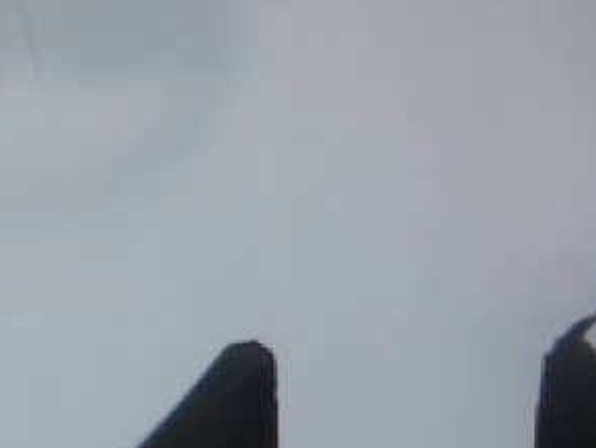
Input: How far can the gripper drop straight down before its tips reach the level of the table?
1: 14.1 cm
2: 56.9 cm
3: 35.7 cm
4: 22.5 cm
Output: 1
